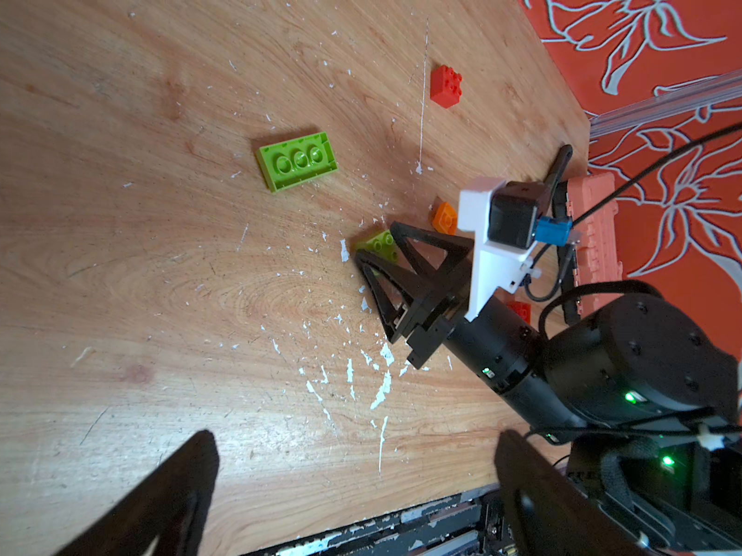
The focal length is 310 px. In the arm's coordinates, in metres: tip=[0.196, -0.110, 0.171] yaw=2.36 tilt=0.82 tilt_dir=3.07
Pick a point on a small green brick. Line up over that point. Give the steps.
Small green brick: at (295, 161)
Going straight down, the gripper lands at: (212, 352)
Gap right in the picture ≈ 0.056 m
Gap up in the picture ≈ 0.135 m
Picture right, in the arm's axes = (cos(yaw), sin(yaw)) = (cos(2.36), sin(2.36)) = (-0.710, 0.704)
Picture up, in the arm's axes = (-sin(yaw), cos(yaw)) = (-0.704, -0.710)
Move = gap right × picture right + gap up × picture up = 0.056 × (-0.710, 0.704) + 0.135 × (-0.704, -0.710) = (-0.135, -0.056) m
Target = tip + move = (0.196, -0.110) + (-0.135, -0.056) = (0.061, -0.166) m
Distance to move = √((-0.135)² + (-0.056)²) = 0.146 m
Lined up before moving (within 0.02 m)? 0.146 ≥ 0.02, so no
